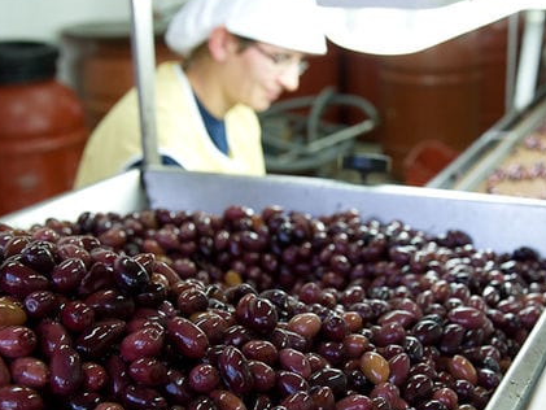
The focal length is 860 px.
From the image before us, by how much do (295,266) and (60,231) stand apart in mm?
408

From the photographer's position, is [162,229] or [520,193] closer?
[162,229]

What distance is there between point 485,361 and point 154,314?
0.47m

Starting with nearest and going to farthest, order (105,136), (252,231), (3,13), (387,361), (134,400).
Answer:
(134,400) < (387,361) < (252,231) < (105,136) < (3,13)

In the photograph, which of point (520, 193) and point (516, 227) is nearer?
point (516, 227)

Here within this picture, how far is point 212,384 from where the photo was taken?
0.93 metres

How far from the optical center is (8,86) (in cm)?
384

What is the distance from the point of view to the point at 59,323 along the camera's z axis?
0.96 metres

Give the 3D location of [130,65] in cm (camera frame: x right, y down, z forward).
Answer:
(-69, -68, 430)

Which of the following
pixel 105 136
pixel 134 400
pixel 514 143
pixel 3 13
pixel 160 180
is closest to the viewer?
pixel 134 400

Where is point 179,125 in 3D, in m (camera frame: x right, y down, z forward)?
(-0.24, -0.21, 2.26)

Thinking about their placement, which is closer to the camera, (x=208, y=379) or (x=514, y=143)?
(x=208, y=379)

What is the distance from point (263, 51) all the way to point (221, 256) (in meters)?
0.69

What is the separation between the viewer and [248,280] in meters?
1.52

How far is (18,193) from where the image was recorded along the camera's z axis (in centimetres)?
386

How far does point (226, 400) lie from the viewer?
3.02ft

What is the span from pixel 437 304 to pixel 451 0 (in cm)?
47

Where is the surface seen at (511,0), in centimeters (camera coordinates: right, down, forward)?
(45, -38, 161)

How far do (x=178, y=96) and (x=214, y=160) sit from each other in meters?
0.20

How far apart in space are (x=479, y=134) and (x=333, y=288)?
13.1 feet

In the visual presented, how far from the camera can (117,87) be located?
4.39m

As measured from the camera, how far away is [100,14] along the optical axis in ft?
16.6

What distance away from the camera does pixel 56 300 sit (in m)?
0.99
